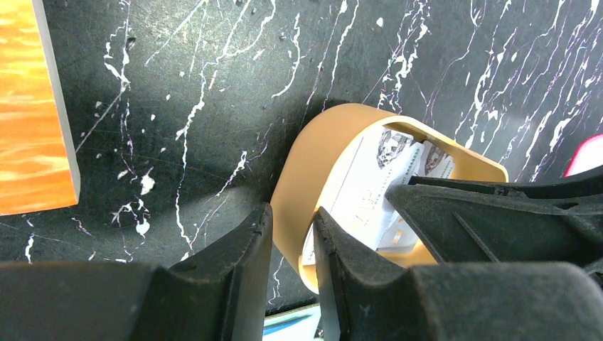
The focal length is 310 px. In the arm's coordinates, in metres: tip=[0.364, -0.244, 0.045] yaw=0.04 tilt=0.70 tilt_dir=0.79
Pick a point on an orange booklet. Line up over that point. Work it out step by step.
Orange booklet: pixel (38, 166)
Going straight down, the gripper lands at: (289, 208)
Error right in the image ≈ -0.088 m
Error up in the image ≈ 0.040 m
Image right, in the arm's axes = (cos(yaw), sin(yaw)) = (cos(0.04), sin(0.04)) = (0.999, 0.040)
Image up, in the arm's axes = (-sin(yaw), cos(yaw)) = (-0.040, 0.999)
Move = error right * image right + error up * image up = -0.088 * (0.999, 0.040) + 0.040 * (-0.040, 0.999) = (-0.090, 0.036) m
Goal = tip + move = (0.364, -0.244) + (-0.090, 0.036) = (0.274, -0.208) m
Distance to move = sqrt((-0.090)^2 + 0.036^2) = 0.097 m
Lined up already (within 0.02 m)? 0.097 >= 0.02, so no
